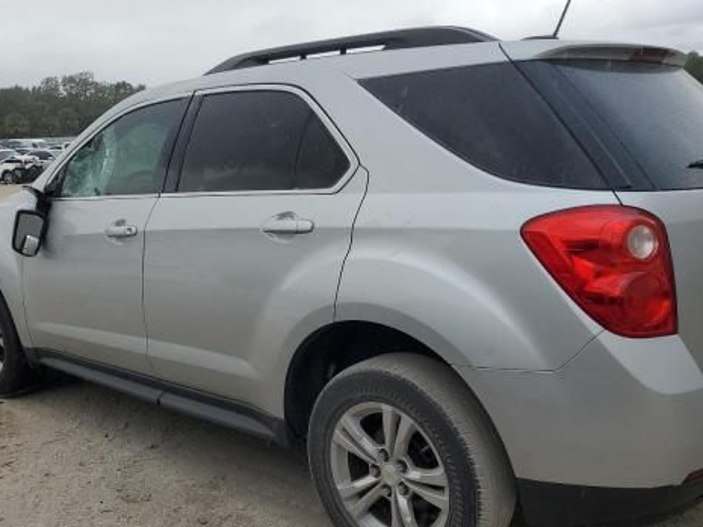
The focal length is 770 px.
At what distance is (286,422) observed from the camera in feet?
9.59

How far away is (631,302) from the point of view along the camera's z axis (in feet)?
6.79

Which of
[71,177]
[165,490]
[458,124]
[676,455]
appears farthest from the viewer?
[71,177]

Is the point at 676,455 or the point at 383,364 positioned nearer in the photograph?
the point at 676,455

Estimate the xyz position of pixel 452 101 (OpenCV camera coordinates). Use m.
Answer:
(0.33, -0.53, 2.52)

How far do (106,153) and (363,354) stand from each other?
184 cm

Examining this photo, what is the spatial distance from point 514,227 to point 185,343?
161 centimetres

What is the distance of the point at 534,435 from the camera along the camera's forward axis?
218 centimetres

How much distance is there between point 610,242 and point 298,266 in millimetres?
1103

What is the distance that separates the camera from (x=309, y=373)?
2.91 meters

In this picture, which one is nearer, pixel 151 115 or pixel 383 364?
pixel 383 364

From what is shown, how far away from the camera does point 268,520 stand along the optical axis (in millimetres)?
3070

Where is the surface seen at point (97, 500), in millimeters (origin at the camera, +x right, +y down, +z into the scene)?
(-1090, 1020, 3297)

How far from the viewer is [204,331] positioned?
3.11 metres

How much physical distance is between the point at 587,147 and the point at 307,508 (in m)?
1.86

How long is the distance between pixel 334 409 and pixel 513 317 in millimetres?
787

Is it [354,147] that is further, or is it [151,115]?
[151,115]

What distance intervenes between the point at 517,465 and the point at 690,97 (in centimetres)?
147

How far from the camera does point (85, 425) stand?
4164mm

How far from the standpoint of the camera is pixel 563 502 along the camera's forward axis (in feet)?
7.24

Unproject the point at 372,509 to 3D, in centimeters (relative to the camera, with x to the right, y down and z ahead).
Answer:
(8, 88, 273)

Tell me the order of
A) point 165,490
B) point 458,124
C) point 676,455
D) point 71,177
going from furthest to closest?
point 71,177 → point 165,490 → point 458,124 → point 676,455

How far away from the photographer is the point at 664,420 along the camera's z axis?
2041 mm
